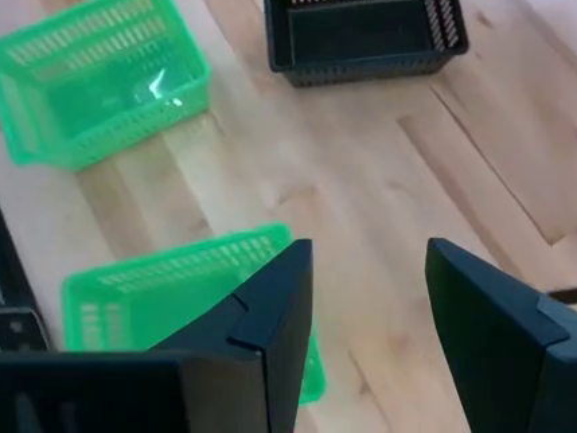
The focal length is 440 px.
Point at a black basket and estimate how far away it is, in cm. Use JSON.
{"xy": [361, 4], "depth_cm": 41.3}
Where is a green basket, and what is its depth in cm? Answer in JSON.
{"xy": [97, 75], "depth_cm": 39.2}
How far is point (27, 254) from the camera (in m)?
0.35
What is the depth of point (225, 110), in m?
0.38
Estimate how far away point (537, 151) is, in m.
0.37
